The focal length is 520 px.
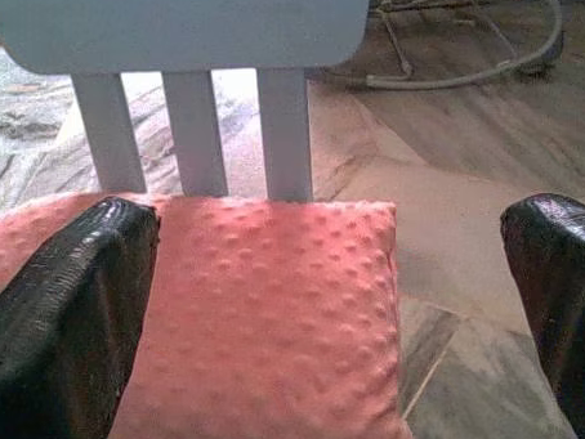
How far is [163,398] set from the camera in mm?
368

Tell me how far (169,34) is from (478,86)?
3.048 ft

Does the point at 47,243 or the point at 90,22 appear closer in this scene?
the point at 47,243

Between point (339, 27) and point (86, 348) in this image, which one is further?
point (339, 27)

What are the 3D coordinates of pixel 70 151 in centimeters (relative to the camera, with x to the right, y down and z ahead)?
(-50.0, -15.5, 118.0)

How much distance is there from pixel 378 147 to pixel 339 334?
750 mm

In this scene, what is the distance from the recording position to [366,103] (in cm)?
119.6

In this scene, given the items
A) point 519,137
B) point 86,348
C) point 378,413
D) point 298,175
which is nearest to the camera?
point 86,348

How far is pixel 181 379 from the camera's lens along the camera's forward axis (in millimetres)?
371

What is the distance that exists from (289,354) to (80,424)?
0.312 m

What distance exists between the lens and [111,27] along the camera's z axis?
462mm

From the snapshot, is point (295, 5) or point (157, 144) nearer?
point (295, 5)

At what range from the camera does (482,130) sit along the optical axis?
1091mm

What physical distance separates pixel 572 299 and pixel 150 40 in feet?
1.497

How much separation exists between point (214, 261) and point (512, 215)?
1.130ft

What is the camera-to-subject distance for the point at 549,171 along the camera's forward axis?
0.986 meters

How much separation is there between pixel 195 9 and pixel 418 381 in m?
0.581

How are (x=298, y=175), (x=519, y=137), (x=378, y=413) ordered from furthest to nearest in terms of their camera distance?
(x=519, y=137) > (x=298, y=175) > (x=378, y=413)

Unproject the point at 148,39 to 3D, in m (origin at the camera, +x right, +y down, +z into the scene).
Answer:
(-0.129, -0.163, 0.465)

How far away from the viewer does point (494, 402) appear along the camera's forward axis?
28.81 inches

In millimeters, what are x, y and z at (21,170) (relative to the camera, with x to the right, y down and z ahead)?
(-593, -108, 1149)

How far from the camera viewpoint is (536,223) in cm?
8.9

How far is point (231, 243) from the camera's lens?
43.8cm
